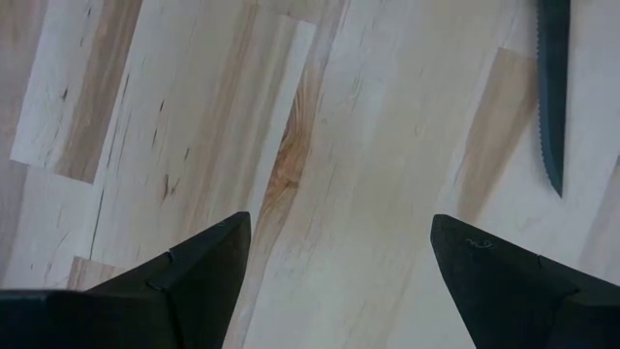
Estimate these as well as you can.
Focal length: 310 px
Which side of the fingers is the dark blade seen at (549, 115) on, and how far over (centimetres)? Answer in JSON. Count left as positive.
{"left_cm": -11.6}
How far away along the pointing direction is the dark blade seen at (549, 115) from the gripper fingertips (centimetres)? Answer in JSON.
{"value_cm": 7.1}
